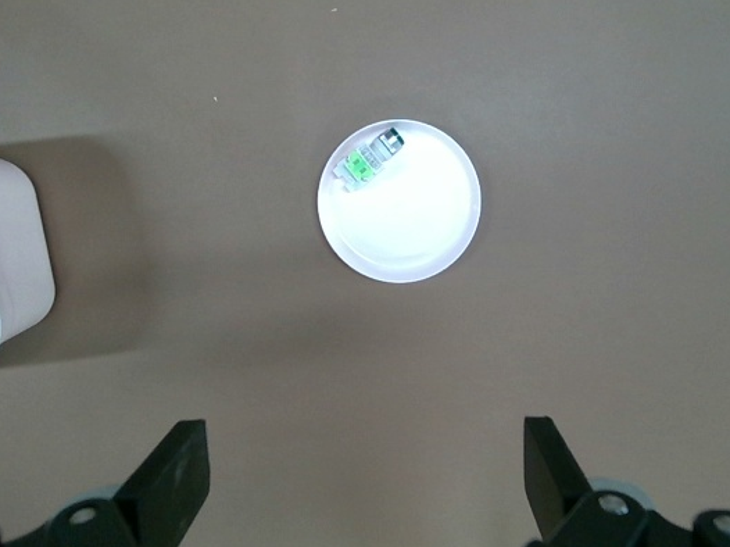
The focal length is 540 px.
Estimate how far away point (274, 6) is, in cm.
60.1
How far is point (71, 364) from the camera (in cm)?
64.2
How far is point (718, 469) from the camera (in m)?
0.663
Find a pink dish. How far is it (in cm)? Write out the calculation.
Pixel: (412, 217)
Edge pixels: (341, 259), (457, 143)
Size in the image = sqrt((457 - 341)^2 + (259 - 143)^2) = 164 px
Physical size: about 18.7 cm
Distance = focal length * physical size / size in the image = 540 * 18.7 / 164 = 61.6 cm
